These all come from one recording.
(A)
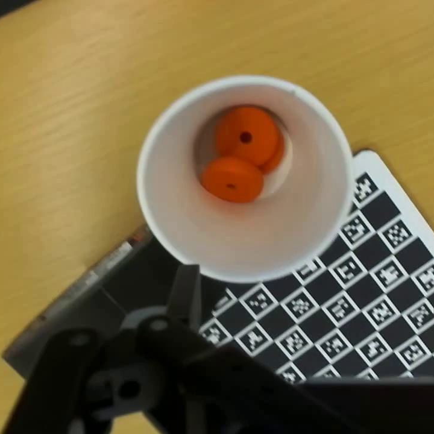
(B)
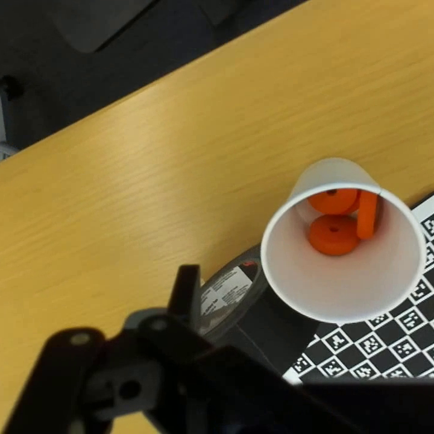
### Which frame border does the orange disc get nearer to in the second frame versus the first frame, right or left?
right

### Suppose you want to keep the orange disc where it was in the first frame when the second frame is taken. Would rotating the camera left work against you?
yes

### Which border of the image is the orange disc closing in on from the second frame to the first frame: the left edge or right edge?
left edge

